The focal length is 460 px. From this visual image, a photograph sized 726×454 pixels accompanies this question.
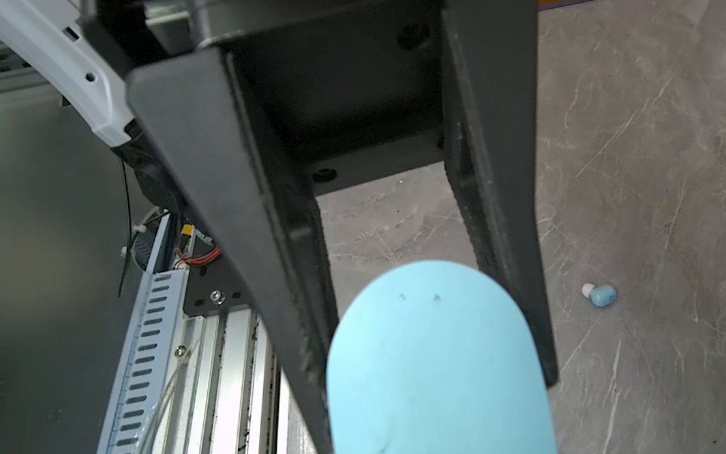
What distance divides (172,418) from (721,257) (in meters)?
0.489

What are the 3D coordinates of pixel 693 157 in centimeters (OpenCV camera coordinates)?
(33.8, -6.7, 41.3)

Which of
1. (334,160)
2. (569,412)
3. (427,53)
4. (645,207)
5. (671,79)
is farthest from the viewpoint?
(671,79)

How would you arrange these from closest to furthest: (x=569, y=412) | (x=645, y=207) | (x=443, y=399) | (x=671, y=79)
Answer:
(x=443, y=399) < (x=569, y=412) < (x=645, y=207) < (x=671, y=79)

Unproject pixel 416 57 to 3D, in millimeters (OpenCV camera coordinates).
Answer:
(14, -40, 114)

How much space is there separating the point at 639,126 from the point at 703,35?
17.8 cm

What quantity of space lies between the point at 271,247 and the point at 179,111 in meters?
0.029

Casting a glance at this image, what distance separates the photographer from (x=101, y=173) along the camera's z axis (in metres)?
0.614

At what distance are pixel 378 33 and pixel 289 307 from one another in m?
0.059

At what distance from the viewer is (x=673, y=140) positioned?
16.97 inches

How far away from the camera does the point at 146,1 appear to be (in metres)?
0.112

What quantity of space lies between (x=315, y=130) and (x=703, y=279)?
38.2 centimetres

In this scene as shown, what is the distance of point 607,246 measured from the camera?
15.36 inches

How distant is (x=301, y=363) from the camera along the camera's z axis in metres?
0.092

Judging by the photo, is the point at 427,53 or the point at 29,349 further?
the point at 29,349

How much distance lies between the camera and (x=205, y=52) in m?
0.097

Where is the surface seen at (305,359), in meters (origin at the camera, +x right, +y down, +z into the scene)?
(-0.010, 0.024, 0.092)

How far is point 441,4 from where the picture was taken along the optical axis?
99 millimetres

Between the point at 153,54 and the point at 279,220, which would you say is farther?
the point at 153,54

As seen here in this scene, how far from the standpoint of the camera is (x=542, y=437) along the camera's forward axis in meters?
0.079

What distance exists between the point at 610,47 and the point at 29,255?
0.694m

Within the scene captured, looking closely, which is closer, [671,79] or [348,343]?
[348,343]

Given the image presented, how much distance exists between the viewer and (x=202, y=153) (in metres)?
0.095
